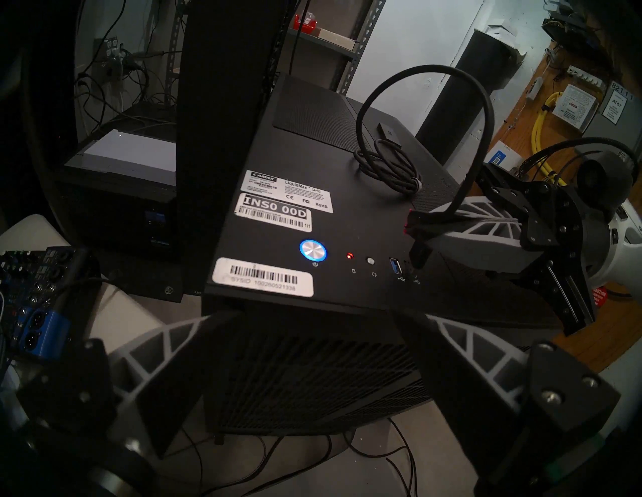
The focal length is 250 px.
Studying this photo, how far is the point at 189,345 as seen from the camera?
0.240 ft

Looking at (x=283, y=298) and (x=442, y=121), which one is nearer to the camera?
(x=283, y=298)

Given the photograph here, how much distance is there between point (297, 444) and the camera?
1.874ft

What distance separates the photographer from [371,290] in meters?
0.144

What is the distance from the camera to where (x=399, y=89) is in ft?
4.987

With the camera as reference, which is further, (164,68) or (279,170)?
(164,68)

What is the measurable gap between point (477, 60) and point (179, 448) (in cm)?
209.3

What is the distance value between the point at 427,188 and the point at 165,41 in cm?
180.9

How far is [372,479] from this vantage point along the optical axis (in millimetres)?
547

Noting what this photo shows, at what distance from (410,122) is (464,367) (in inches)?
77.47

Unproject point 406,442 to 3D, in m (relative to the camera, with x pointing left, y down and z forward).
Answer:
(-0.269, 0.606, 0.663)

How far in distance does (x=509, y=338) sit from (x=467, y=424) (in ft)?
0.545

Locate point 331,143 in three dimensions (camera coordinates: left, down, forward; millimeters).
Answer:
(-16, -127, 298)

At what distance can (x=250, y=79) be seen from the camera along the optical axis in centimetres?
36.7

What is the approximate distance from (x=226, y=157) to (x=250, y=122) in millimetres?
86

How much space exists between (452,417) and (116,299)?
0.362 metres

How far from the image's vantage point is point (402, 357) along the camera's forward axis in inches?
7.13

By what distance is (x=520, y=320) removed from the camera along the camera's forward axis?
18.1 centimetres

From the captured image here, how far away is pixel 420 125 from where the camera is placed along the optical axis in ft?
5.565

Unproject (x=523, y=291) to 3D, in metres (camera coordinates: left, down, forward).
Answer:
(-0.205, 0.046, 0.218)

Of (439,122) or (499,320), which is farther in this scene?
(439,122)

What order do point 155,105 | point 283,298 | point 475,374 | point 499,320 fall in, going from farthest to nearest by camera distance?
1. point 155,105
2. point 499,320
3. point 283,298
4. point 475,374

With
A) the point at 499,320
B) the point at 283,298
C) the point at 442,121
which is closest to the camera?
the point at 283,298
